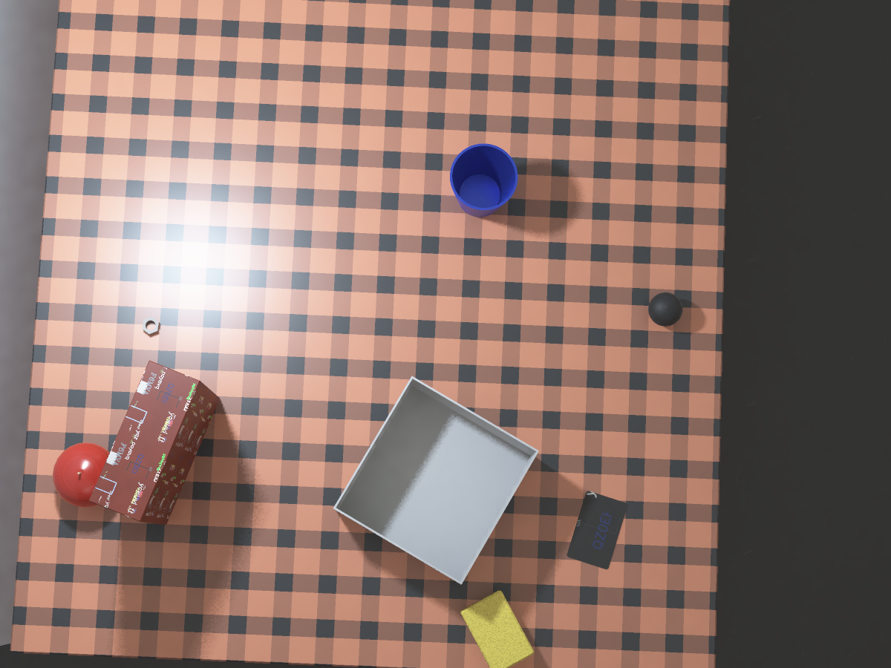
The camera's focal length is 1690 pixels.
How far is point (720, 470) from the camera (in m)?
3.013
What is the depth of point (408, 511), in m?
2.089
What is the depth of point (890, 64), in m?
3.119
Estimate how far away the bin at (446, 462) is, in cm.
208.5
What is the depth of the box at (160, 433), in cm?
187.9
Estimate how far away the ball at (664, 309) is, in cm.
208.8
